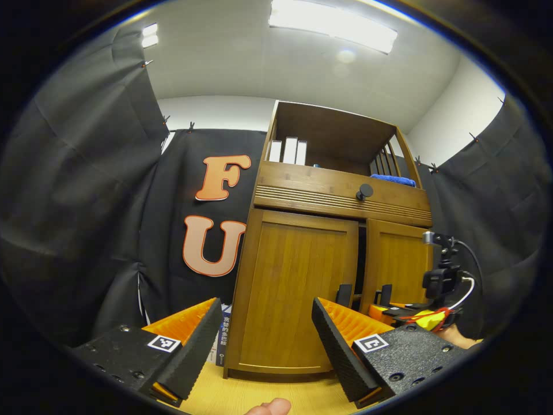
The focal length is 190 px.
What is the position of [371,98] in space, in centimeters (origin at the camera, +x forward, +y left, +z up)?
(181.2, -128.6, 164.3)

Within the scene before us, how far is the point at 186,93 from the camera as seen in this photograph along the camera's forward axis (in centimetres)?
204.5

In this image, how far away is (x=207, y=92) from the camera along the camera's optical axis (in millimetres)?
2062

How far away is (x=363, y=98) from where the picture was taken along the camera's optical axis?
185.9cm

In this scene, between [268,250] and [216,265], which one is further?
[216,265]

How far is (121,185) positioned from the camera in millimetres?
649

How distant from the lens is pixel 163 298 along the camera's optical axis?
2.528 feet

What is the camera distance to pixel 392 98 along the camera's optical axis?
1.674 meters

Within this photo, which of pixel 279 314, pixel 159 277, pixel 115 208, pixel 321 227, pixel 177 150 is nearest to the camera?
pixel 279 314

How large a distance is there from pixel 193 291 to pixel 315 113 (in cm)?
120.2

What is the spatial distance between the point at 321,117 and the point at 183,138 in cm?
94.0

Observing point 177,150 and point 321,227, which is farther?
point 177,150

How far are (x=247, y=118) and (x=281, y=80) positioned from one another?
0.799 meters

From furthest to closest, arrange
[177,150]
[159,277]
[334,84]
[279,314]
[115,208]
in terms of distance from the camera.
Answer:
[334,84], [177,150], [159,277], [115,208], [279,314]

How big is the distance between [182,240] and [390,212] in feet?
3.122

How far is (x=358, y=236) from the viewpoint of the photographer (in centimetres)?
44.6

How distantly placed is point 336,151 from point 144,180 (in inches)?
43.67

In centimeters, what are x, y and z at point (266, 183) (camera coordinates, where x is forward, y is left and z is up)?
(49.6, 2.6, 7.6)

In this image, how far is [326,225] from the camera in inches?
17.87

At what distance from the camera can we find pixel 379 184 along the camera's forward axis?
51.1cm

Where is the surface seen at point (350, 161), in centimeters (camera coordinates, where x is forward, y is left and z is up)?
(101.5, -44.5, 31.6)

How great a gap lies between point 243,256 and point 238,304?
0.439 feet

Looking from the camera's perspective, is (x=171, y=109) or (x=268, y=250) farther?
(x=171, y=109)
